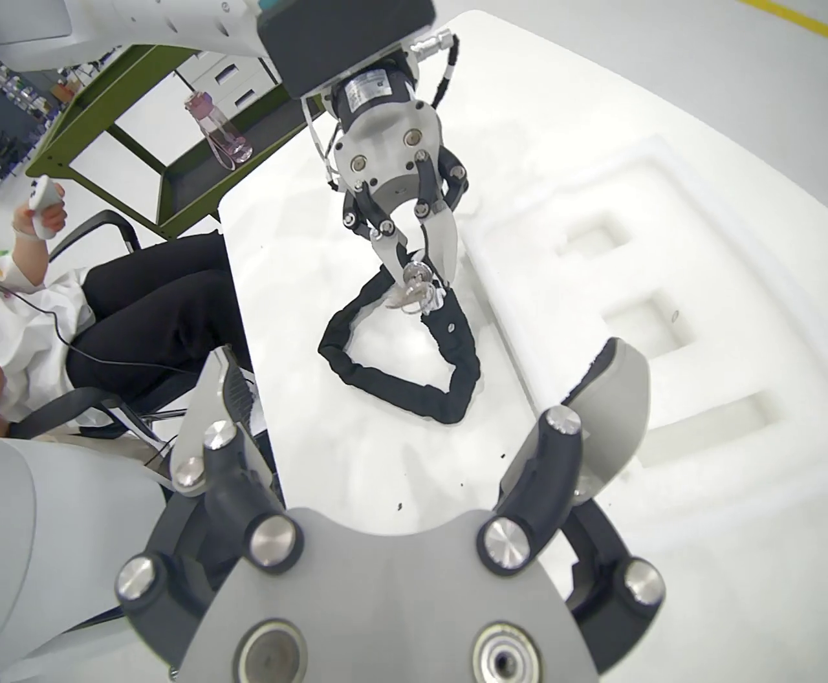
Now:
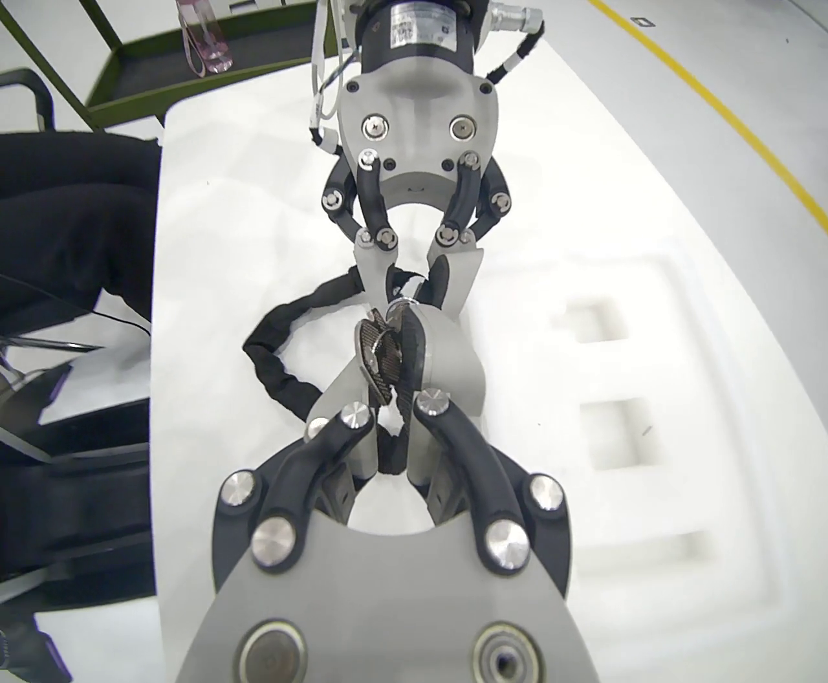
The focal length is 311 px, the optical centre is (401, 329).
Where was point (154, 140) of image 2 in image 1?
[215, 231]
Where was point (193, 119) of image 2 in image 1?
[239, 206]
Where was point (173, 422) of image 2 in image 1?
[284, 424]
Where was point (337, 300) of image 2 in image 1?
[380, 294]
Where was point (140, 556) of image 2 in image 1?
hidden
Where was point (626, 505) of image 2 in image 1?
[672, 385]
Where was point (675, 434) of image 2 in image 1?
[706, 308]
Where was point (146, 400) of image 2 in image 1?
[264, 433]
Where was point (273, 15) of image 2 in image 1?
[270, 97]
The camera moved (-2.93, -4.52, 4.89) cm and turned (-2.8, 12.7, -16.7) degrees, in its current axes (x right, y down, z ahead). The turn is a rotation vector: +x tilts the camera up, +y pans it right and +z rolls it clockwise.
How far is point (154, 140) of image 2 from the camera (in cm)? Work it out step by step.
Match in image 1: (215, 231)
Lens distortion: too large to triangulate
Depth ≈ 49.5 cm
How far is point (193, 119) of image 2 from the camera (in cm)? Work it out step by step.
Match in image 1: (239, 206)
Lens distortion: too large to triangulate
Depth ≈ 42.9 cm
